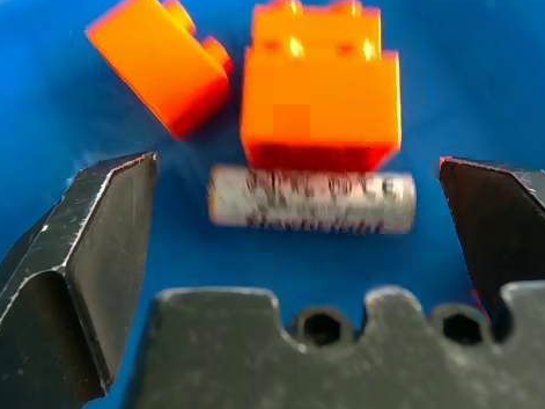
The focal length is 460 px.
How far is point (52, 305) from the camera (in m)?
0.06
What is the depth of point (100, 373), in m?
0.07
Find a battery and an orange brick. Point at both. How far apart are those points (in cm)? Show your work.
Battery: pixel (310, 201), depth ≈ 10.8 cm
Orange brick: pixel (322, 101), depth ≈ 9.8 cm
Difference across the image ≈ 2.2 cm
Depth difference = 10.8 - 9.8 = 1.0 cm
Distance = √(difference across the image² + depth difference²) = √(2.2² + 1.0²) = 2.4 cm
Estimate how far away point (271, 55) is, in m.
0.10
